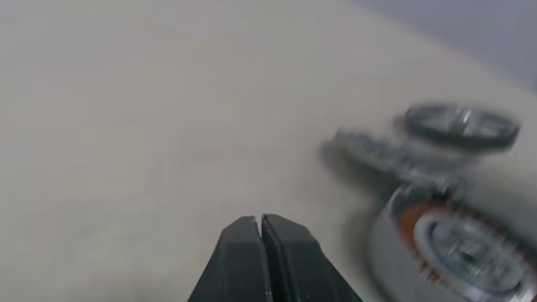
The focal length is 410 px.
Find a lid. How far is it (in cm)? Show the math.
Pixel: (404, 162)
Edge pixels: (335, 136), (460, 183)
Size in the image = √((460 - 335)² + (183 - 136)²) = 134 px
Actual size ≈ 6.9 cm
Distance = focal length · actual size / size in the image = 410 · 6.9 / 134 = 21.1 cm
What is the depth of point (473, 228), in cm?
18.5
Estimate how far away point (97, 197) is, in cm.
17.8
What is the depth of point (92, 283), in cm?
14.3
